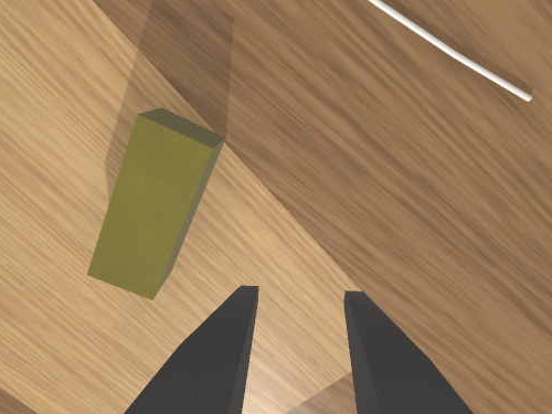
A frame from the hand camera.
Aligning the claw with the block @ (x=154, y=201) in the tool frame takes 3 inches to the left and 1 inch up.
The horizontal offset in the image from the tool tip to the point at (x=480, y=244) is 5 inches to the right.
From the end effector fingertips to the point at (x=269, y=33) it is 6 inches.
